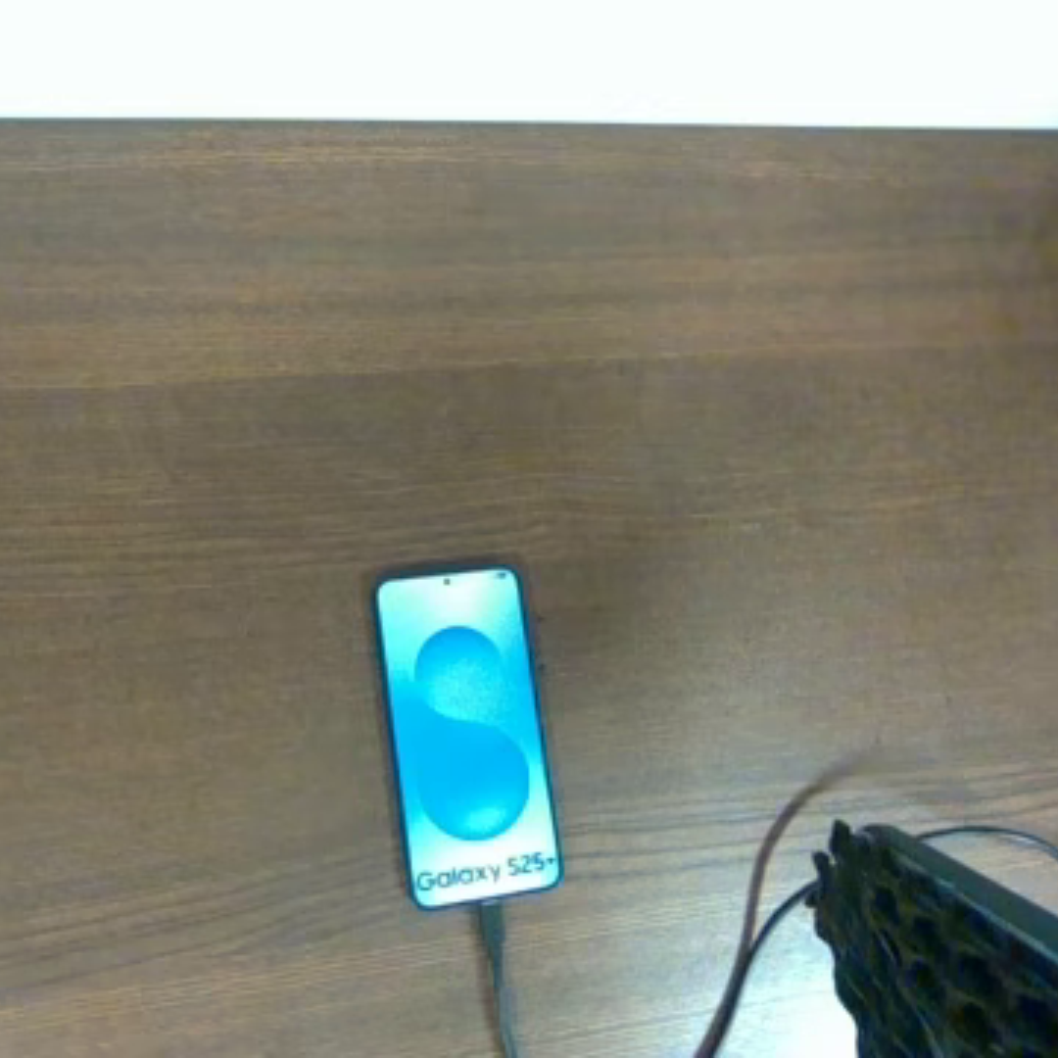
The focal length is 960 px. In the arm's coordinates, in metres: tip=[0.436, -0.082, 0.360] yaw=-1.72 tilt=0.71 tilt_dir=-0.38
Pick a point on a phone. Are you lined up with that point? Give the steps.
Phone: at (448, 615)
Going straight down, the gripper lands at: (248, 779)
Error right in the image ≈ 0.095 m
Error up in the image ≈ 0.079 m
Image right, in the arm's axes = (cos(yaw), sin(yaw)) = (cos(-1.72), sin(-1.72)) = (-0.149, -0.989)
Image up, in the arm's axes = (-sin(yaw), cos(yaw)) = (0.989, -0.149)
Move = error right · image right + error up · image up = 0.095 · (-0.149, -0.989) + 0.079 · (0.989, -0.149) = (0.064, -0.106) m
New position = tip + move = (0.436, -0.082) + (0.064, -0.106) = (0.500, -0.188) m
Distance to move = √(0.064² + (-0.106)²) = 0.124 m
Lined up (within 0.02 m)? 0.124 ≥ 0.02, so no
